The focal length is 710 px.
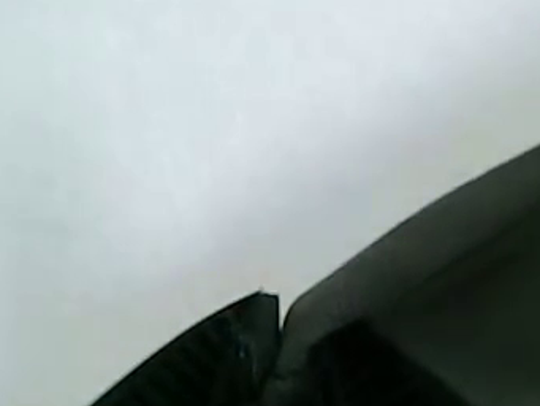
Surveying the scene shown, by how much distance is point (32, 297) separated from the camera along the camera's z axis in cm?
22.9

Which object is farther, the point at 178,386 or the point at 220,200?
the point at 220,200

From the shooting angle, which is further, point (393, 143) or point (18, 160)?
point (18, 160)

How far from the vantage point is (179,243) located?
0.706 feet

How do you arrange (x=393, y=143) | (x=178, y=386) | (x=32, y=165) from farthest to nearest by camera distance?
(x=32, y=165)
(x=393, y=143)
(x=178, y=386)

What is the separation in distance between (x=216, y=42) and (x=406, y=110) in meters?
0.07

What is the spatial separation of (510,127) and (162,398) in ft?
0.41

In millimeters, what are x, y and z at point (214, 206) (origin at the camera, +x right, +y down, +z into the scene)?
(-16, 1, 214)

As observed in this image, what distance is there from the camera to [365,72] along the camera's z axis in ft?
0.68

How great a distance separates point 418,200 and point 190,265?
6.9cm

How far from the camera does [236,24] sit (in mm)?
226

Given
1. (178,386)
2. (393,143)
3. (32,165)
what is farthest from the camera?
(32,165)

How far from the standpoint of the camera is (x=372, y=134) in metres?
0.20

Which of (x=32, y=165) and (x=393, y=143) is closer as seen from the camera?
(x=393, y=143)

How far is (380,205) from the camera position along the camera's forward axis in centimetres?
19.5

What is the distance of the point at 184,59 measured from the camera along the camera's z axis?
23.0 centimetres

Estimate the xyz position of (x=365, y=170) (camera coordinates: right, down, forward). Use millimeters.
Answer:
(27, -9, 199)

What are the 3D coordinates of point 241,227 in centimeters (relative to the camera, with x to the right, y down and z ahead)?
(-0.8, 0.7, 20.9)

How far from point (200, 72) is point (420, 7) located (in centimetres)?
7.0

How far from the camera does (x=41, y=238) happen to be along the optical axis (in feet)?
0.77

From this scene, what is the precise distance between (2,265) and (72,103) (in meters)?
0.06

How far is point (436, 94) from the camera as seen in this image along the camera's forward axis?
197 mm

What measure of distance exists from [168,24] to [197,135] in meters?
0.04
